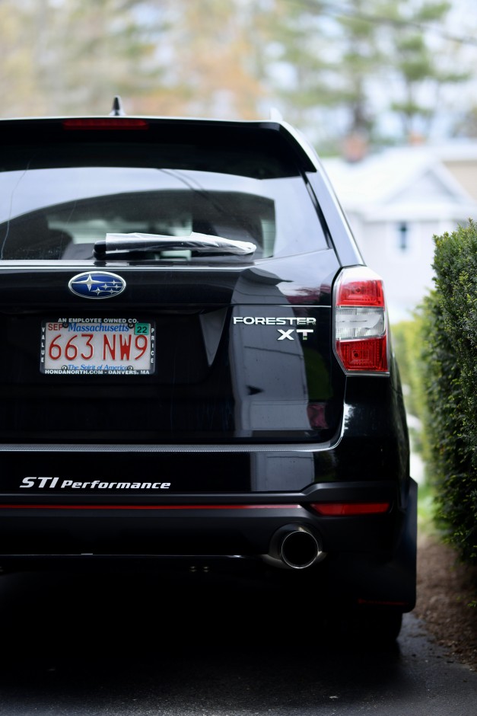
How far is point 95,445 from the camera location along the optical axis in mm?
6102

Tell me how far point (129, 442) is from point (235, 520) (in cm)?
42

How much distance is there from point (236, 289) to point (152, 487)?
2.28ft

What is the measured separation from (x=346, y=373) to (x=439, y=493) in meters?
3.74

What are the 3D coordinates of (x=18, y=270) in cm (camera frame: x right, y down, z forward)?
(-71, -28, 621)

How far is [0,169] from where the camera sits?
6.93m

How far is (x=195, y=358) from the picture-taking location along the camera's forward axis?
20.3 feet

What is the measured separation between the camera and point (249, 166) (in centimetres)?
694

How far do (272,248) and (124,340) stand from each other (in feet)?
2.19

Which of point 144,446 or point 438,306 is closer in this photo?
point 144,446

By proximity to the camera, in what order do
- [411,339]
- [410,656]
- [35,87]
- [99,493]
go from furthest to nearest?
[35,87], [411,339], [410,656], [99,493]

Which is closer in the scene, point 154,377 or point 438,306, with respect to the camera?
point 154,377

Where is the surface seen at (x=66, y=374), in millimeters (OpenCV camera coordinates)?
(-553, 53, 6156)

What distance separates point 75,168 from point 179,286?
1024mm

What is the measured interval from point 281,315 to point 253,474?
1.74 feet

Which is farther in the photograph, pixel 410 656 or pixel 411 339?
pixel 411 339

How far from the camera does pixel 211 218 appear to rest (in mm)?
6723

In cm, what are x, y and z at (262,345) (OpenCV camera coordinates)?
(8, -4, 616)

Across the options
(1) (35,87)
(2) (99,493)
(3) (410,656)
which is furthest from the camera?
(1) (35,87)

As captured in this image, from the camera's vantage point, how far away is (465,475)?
7668 mm

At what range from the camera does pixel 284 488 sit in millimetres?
6055

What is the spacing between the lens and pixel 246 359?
20.2ft

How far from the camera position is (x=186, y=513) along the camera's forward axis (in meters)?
6.05
